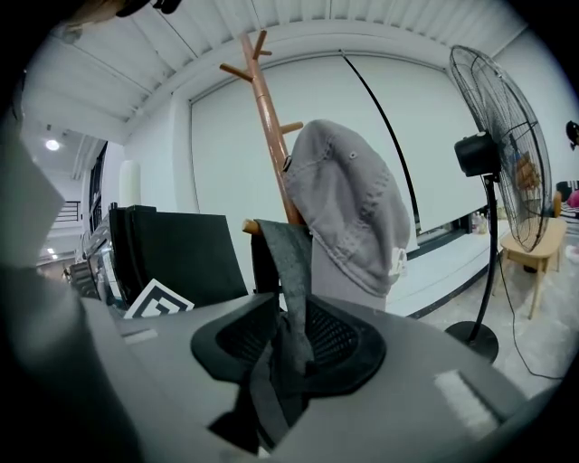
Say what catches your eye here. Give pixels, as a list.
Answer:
- small wooden table (529, 240)
- ceiling (180, 35)

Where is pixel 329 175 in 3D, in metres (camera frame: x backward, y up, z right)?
(-0.128, 0.051, 0.038)

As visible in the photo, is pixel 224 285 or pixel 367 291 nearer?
pixel 367 291

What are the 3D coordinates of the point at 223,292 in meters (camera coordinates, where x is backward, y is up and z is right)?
(-0.376, -0.204, -0.211)

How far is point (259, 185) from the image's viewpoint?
99.0 cm

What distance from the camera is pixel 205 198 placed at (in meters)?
1.059

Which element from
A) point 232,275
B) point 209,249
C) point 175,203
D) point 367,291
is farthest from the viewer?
point 175,203

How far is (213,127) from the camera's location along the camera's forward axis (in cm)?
101.2

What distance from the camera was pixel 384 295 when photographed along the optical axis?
0.383ft

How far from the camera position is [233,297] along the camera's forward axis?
415 mm

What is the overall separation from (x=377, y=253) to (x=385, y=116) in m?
1.375

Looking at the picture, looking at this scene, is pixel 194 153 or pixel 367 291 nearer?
pixel 367 291

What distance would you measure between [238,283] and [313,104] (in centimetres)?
134.4

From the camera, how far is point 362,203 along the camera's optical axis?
0.104 meters

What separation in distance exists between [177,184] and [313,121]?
1245mm

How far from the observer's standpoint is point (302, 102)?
0.895 meters

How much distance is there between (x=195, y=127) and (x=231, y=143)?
0.565 m

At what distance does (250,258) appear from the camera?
1025 millimetres
